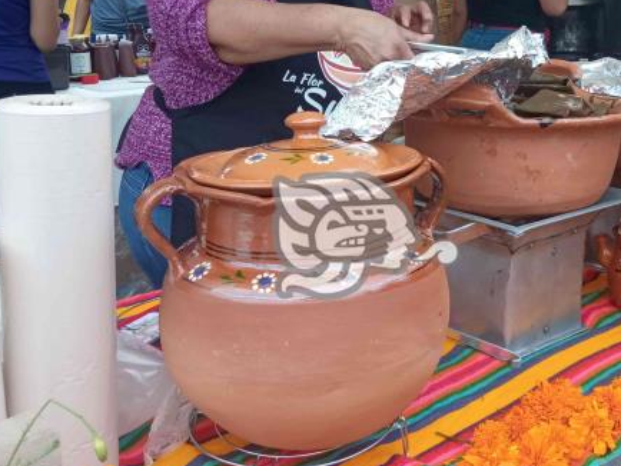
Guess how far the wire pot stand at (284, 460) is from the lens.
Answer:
That's 1.14m.
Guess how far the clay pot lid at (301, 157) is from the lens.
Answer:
That's 1.06m.
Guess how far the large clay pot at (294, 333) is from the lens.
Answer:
That's 1.01m.
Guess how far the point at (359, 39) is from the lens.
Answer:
That's 1.27m.
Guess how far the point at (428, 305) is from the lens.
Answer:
That's 1.09m.
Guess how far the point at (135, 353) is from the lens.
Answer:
That's 1.25m.
